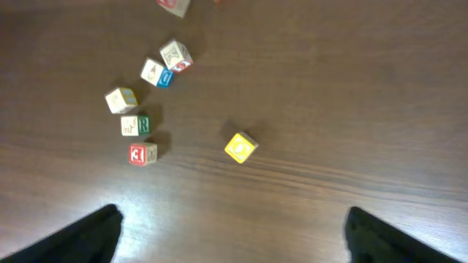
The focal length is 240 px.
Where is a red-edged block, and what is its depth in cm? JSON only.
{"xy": [142, 150], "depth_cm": 35.9}
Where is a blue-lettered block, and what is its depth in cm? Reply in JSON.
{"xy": [156, 74], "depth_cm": 34.2}
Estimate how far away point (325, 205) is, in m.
0.32
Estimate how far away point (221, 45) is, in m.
0.34
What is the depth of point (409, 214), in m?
0.29
